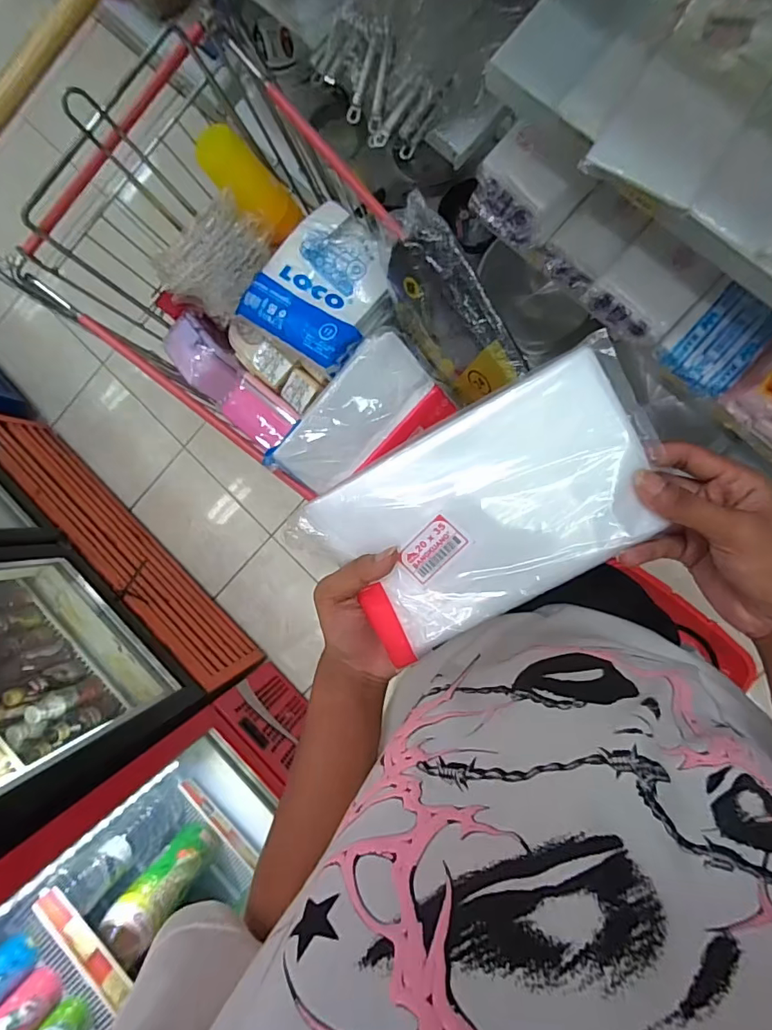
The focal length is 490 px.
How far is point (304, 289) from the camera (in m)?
0.635
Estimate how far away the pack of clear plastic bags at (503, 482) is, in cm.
32.5
